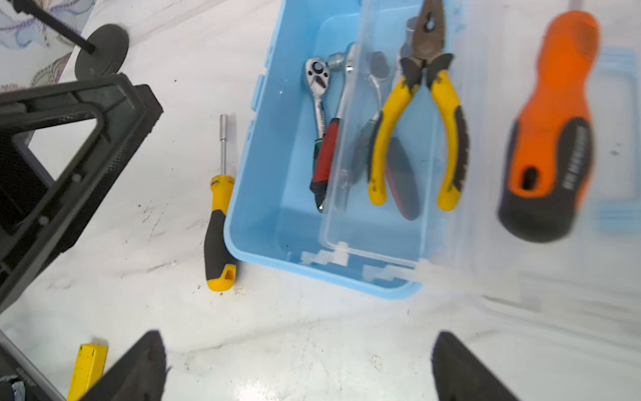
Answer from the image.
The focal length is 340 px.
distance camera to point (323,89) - 33.5 cm.
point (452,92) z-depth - 21.1 cm.
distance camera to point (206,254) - 32.5 cm.
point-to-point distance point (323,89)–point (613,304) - 26.4 cm.
